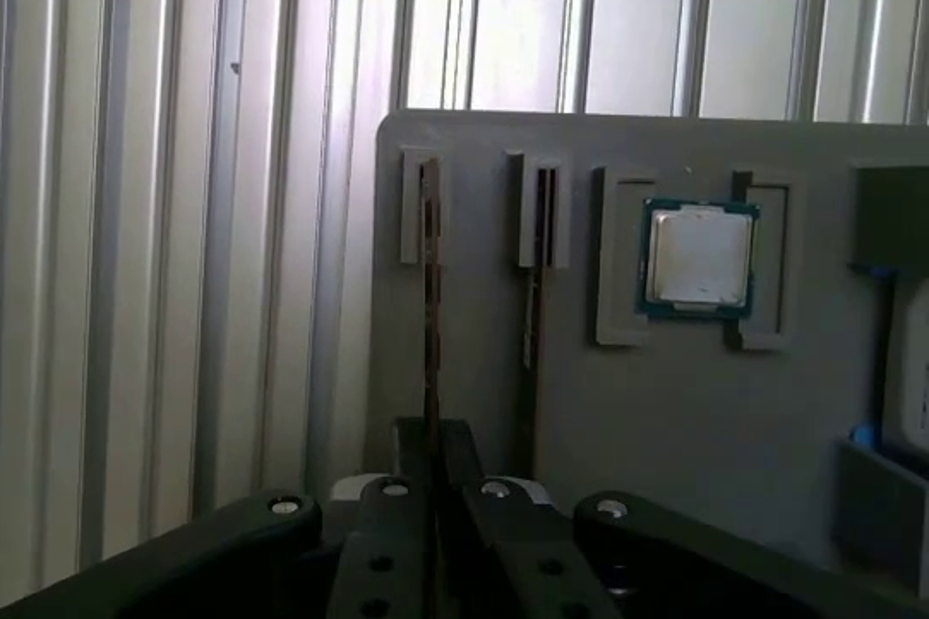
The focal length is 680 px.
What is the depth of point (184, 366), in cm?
23.7
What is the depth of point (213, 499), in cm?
24.0
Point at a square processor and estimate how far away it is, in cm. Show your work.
Location: (698, 244)
Edges: (695, 316), (701, 203)
Size in pixels = sqrt((701 - 695)^2 + (316 - 203)^2) = 113 px
Physical size ≈ 3.6 cm
Distance = focal length * physical size / size in pixels = 680 * 3.6 / 113 = 21.7 cm
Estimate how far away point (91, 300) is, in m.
0.237
